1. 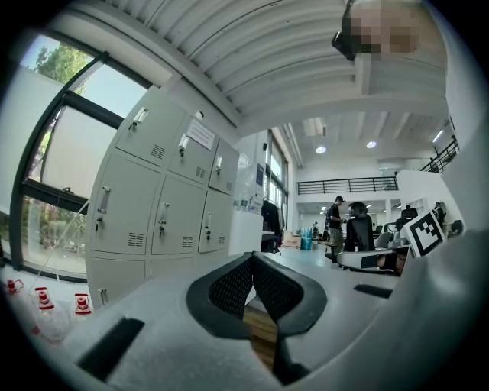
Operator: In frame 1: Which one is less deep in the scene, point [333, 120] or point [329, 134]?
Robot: point [333, 120]
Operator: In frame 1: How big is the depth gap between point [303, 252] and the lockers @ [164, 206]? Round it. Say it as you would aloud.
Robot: two hundred ninety-two centimetres
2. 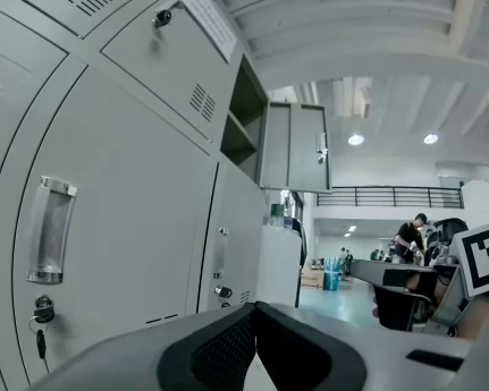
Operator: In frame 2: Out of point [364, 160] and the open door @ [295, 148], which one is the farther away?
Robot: point [364, 160]
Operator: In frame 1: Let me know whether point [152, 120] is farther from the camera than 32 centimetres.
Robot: yes
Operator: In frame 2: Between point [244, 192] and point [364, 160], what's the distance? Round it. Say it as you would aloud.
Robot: six hundred eighty-four centimetres
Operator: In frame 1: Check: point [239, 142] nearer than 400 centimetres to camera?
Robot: yes
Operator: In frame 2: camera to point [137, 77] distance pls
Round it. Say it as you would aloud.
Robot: twenty-one centimetres
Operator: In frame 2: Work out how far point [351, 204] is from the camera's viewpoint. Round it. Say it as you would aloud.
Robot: five hundred forty-three centimetres
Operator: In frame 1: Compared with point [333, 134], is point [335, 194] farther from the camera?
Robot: yes
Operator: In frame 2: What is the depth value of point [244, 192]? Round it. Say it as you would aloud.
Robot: forty-nine centimetres
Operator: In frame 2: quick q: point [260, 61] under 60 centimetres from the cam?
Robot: no
